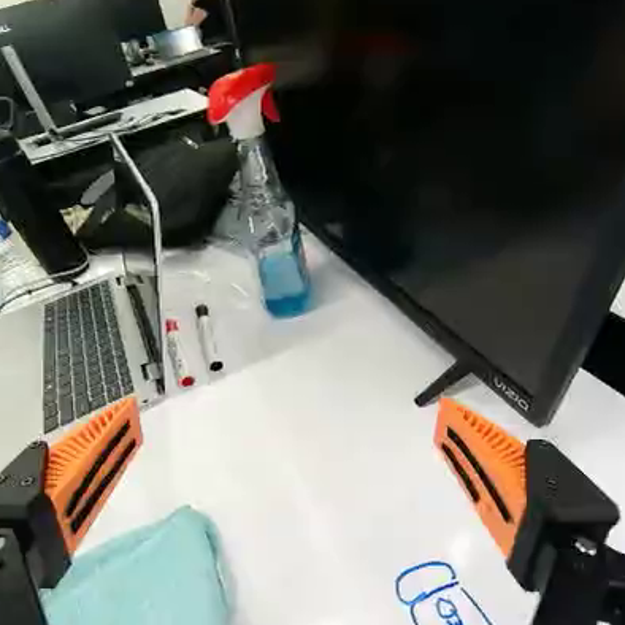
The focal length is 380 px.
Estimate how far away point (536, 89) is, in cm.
18.1
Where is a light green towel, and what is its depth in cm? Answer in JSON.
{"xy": [137, 611], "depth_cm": 26.6}
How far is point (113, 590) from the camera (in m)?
0.28
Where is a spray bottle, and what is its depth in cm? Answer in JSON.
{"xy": [240, 95], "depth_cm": 35.8}
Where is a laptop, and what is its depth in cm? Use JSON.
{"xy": [61, 357], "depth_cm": 50.3}
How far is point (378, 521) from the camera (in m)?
0.30
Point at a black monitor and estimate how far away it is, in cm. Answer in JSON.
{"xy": [490, 88], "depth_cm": 20.3}
